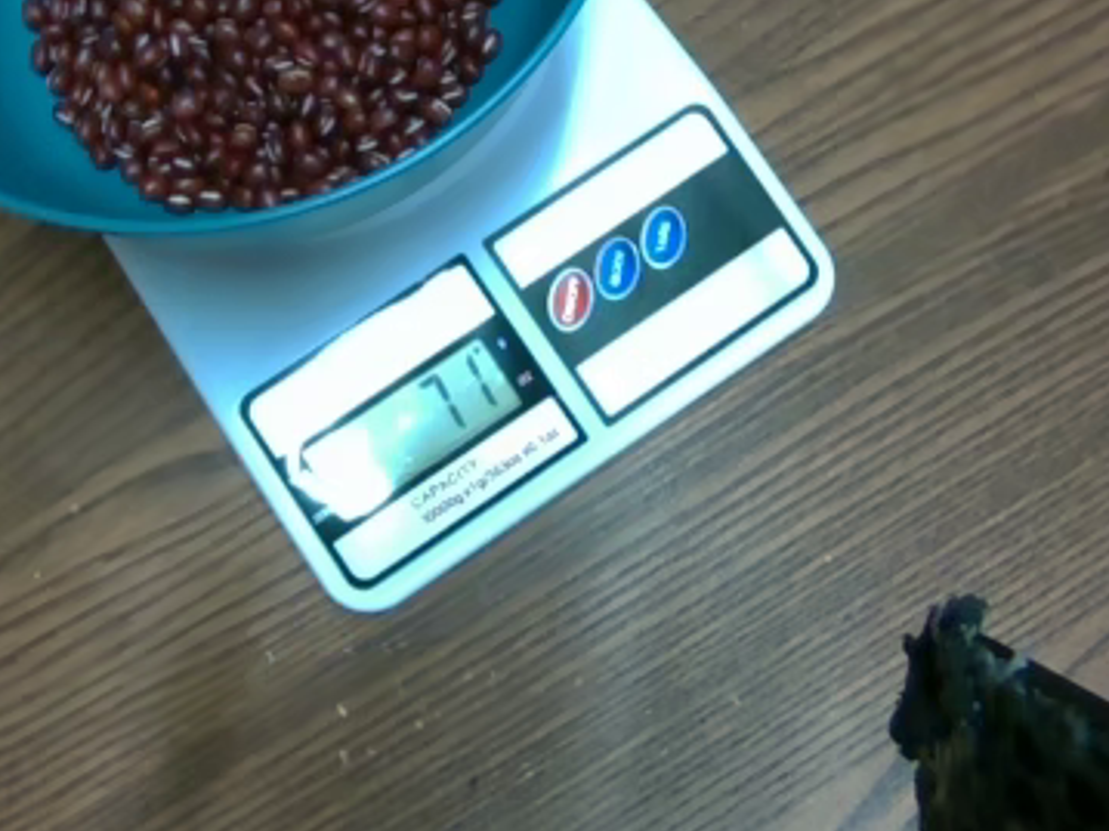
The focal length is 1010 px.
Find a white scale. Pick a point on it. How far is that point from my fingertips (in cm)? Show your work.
Where the fingertips would meet: at (436, 676), depth ≈ 9.5 cm
White scale: at (437, 350), depth ≈ 25.0 cm
Ahead = object depth − fingertip depth = 25.0 − 9.5 = 15.5 cm
Right of the fingertips ≈ -0.1 cm
Down from the fingertips ≈ -2.6 cm
Straight-line distance = √(ahead² + right² + down²) = √(15.5² + (-0.1)² + (-2.6)²) = 15.7 cm
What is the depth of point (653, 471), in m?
0.261
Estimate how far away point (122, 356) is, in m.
0.273
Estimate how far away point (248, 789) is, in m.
0.249
